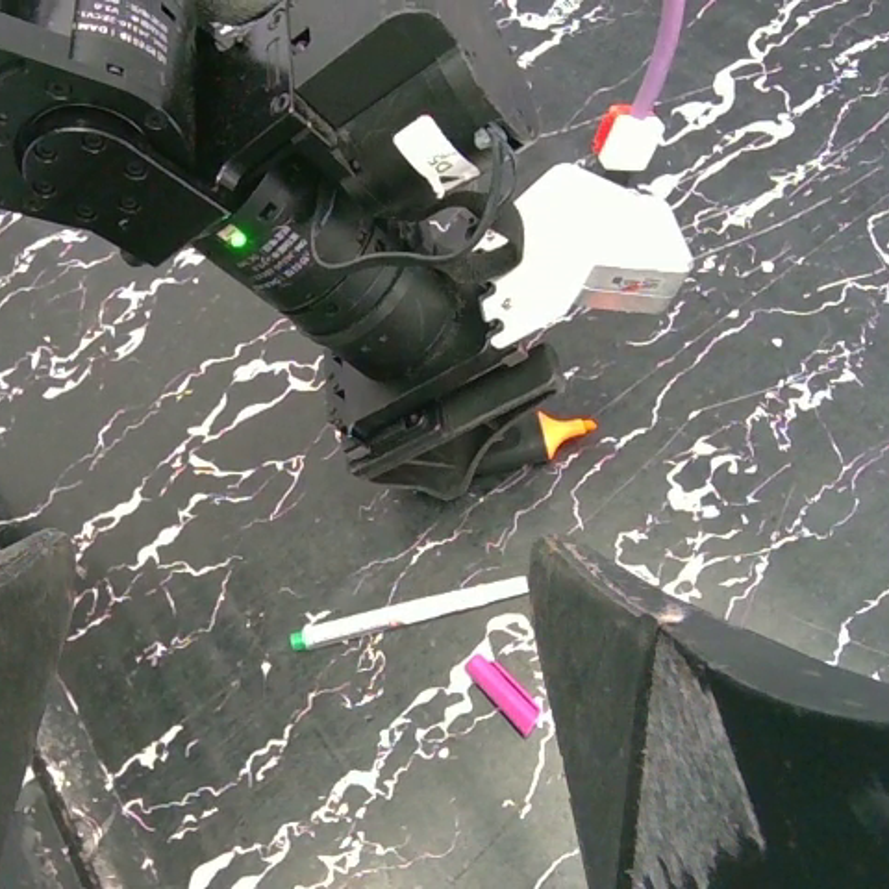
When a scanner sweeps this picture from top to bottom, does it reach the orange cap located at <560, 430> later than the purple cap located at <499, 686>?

No.

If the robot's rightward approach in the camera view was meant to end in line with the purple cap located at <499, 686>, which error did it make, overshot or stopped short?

Stopped short.

